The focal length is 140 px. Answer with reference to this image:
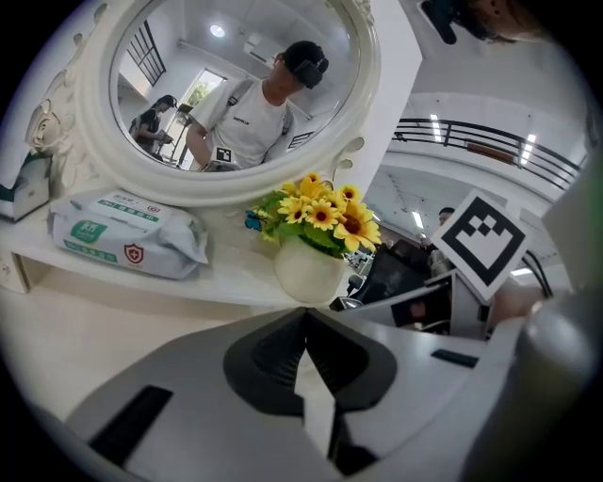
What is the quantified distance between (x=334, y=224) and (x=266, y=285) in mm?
129

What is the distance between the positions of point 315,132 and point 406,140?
130.51 inches

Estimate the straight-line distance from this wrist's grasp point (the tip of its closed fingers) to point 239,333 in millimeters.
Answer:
62

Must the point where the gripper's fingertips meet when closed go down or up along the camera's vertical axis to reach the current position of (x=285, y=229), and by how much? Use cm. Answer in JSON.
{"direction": "up", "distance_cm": 6.6}

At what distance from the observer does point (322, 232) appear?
0.550 feet

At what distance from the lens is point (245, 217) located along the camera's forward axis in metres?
0.218

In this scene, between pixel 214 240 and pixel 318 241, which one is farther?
pixel 214 240

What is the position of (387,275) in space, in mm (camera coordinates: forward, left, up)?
(1056, -693, -291)

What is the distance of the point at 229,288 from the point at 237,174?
16.0 cm

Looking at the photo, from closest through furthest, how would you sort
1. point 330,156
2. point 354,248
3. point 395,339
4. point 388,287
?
point 395,339 < point 354,248 < point 330,156 < point 388,287

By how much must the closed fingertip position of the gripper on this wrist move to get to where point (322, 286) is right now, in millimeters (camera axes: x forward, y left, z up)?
(91, -20, -15)

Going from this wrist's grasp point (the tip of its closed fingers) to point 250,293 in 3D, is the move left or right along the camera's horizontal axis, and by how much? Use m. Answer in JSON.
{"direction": "left", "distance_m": 0.075}

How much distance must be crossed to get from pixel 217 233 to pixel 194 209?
2.17 inches

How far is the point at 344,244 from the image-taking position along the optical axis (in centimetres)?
18.1

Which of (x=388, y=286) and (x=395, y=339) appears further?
(x=388, y=286)

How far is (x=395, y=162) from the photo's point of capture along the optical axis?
2103 mm

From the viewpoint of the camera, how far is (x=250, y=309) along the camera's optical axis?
24.7cm

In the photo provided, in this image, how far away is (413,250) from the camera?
101.9 centimetres

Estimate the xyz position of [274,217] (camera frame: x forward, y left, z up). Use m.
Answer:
(0.236, 0.049, 0.038)

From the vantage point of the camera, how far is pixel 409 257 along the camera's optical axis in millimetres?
1026

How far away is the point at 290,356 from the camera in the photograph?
0.081 meters

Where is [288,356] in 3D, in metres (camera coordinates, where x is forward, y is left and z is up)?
(0.080, 0.010, -0.078)

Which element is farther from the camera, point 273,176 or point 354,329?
point 273,176

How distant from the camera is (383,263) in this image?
110.5cm

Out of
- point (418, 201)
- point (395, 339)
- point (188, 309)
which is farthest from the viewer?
point (418, 201)

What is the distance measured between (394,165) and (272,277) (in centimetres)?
288.9

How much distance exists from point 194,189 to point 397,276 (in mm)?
1313
